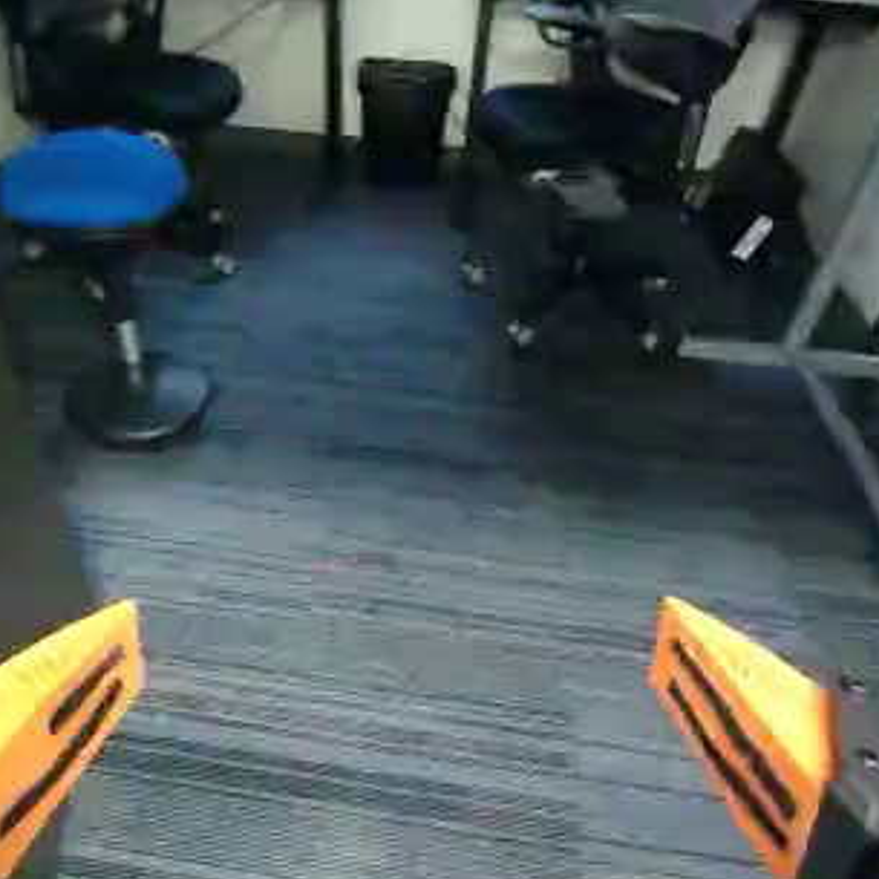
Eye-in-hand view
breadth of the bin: 0.3m.
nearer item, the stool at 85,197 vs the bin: The stool.
